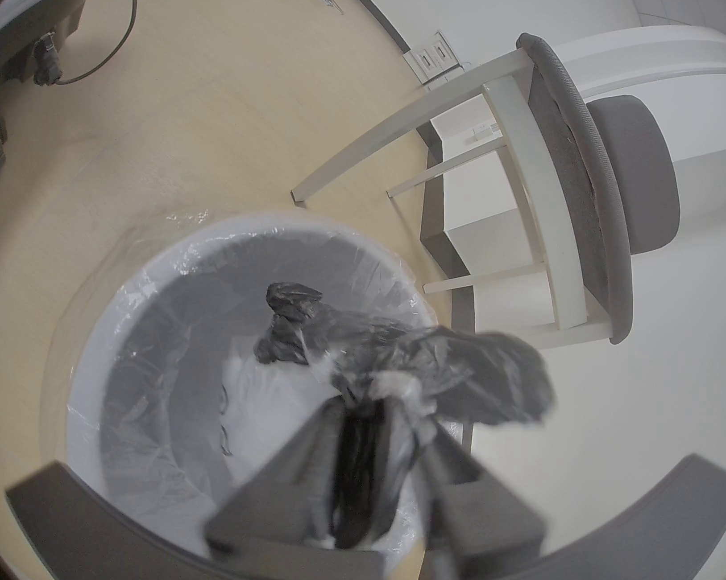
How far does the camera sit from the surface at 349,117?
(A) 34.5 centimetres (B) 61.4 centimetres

(B)

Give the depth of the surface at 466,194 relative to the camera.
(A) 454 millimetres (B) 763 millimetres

(B)

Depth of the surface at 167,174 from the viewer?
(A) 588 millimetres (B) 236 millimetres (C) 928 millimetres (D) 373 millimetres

(B)

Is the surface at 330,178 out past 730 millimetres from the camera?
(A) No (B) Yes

(A)

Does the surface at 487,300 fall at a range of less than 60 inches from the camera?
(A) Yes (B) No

(A)

